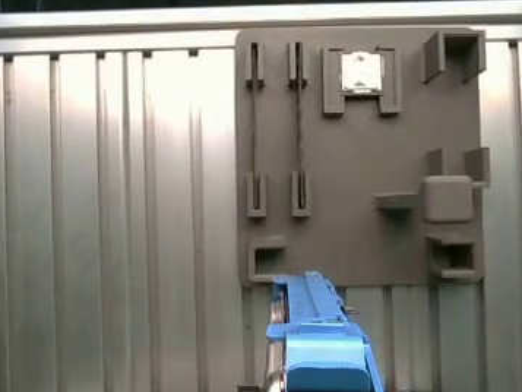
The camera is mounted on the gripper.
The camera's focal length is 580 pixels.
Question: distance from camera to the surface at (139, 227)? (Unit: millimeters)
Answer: 489 mm

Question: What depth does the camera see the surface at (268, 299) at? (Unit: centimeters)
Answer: 49 cm

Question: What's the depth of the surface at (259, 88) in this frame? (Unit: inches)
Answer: 19 in

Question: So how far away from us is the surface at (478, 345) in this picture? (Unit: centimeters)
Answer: 49 cm

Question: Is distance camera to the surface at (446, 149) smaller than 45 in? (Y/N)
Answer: Y

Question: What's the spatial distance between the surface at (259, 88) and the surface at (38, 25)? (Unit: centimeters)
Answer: 20 cm

